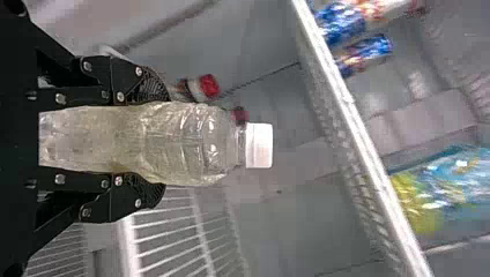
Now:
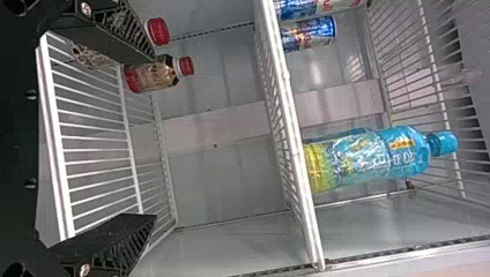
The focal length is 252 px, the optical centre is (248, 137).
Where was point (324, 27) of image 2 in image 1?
[376, 45]
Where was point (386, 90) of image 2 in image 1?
[473, 98]
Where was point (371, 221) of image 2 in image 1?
out of view
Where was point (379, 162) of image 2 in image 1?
out of view
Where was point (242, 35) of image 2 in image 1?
[289, 75]
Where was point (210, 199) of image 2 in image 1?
[283, 252]
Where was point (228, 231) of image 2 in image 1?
out of view
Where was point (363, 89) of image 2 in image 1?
[442, 103]
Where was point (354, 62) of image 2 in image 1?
[420, 76]
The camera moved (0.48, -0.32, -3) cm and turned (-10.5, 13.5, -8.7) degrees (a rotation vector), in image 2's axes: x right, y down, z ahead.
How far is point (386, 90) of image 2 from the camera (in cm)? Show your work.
Match in image 1: (473, 98)
Lens distortion: small
Without the rotation = (473, 98) rotated by (10.5, -13.5, 8.7) degrees = (394, 86)
Shift in x = 394 - 386 = 8 px, too small to triangulate
Estimated depth: about 59.1 cm
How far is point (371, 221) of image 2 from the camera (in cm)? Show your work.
Match in image 1: out of view, so can't triangulate
Estimated depth: about 43.4 cm
